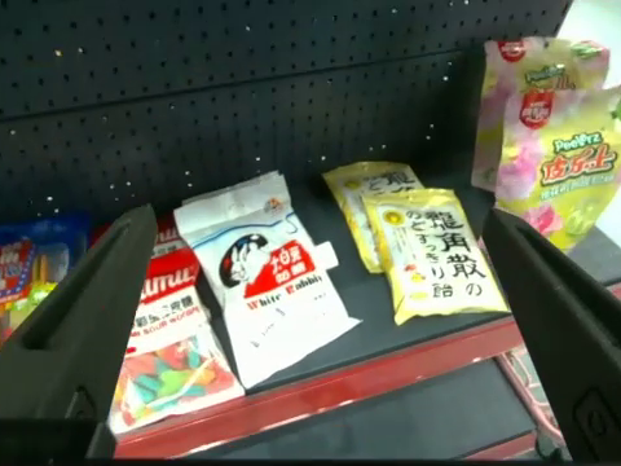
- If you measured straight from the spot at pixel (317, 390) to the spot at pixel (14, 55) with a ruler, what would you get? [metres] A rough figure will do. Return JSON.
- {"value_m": 0.44}
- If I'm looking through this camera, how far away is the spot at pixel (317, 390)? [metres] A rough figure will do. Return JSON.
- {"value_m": 0.43}
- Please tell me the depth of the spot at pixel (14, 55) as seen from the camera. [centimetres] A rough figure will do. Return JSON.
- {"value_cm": 40}
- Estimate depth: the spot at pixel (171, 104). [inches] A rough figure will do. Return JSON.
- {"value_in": 19}
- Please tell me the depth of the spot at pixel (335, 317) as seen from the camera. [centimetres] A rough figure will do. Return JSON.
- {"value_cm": 45}
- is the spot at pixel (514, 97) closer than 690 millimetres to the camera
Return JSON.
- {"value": true}
